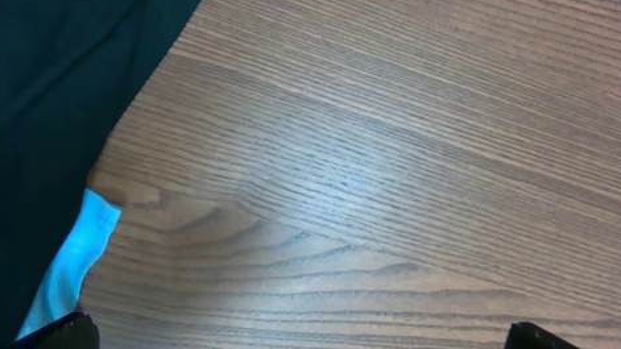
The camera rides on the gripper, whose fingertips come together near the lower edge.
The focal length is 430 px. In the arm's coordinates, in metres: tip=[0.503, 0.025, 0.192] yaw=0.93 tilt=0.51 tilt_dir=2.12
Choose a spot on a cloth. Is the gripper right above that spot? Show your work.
Cloth: pixel (30, 32)
Spot straight below the gripper: (243, 240)
Offset right in the picture ≈ -0.125 m
Offset up in the picture ≈ 0.124 m
Picture right, in the arm's axes = (cos(yaw), sin(yaw)) = (cos(0.93), sin(0.93)) = (0.598, 0.802)
Picture up, in the arm's axes = (-sin(yaw), cos(yaw)) = (-0.802, 0.598)
Move = offset right × picture right + offset up × picture up = -0.125 × (0.598, 0.802) + 0.124 × (-0.802, 0.598) = (-0.174, -0.026) m
Target = tip + move = (0.503, 0.025) + (-0.174, -0.026) = (0.329, -0.001) m
Distance to move = √((-0.174)² + (-0.026)²) = 0.176 m
Lined up (within 0.02 m)? 0.176 ≥ 0.02, so no
